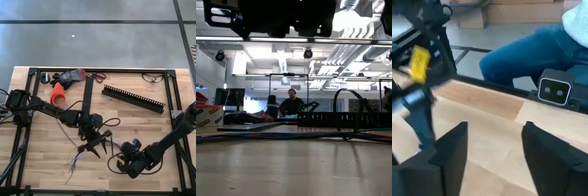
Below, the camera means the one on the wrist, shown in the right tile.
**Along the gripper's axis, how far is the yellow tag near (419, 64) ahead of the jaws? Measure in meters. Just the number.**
0.062

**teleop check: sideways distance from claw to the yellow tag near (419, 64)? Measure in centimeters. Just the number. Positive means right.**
-6.5

